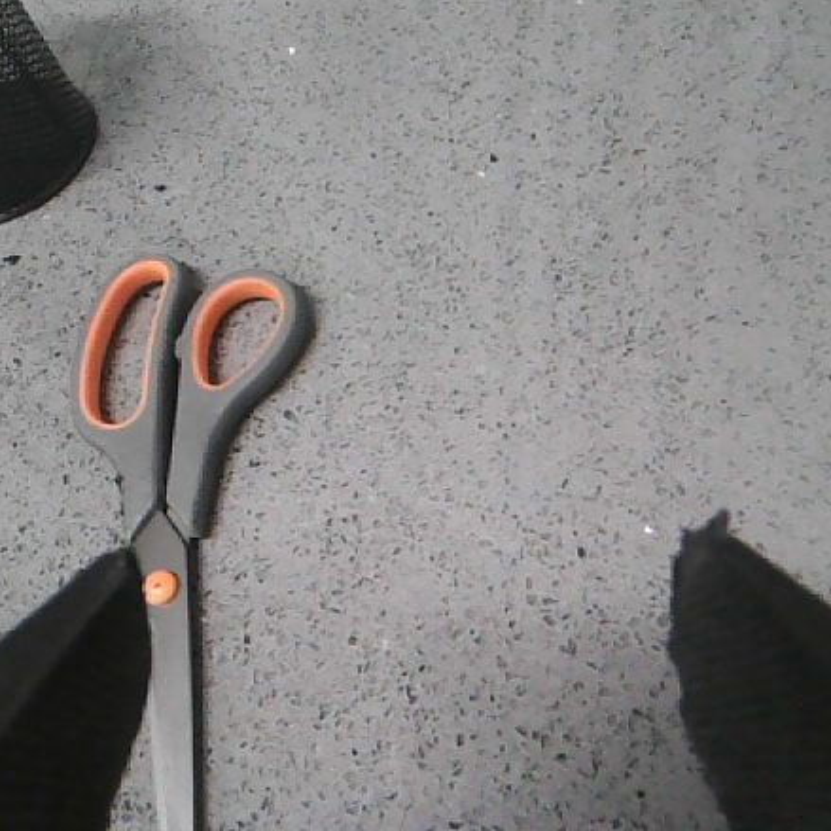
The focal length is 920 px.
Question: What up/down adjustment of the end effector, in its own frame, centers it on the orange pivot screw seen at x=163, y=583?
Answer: 8.3 cm down.

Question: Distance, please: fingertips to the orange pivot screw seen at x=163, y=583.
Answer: Roughly 16.9 cm.

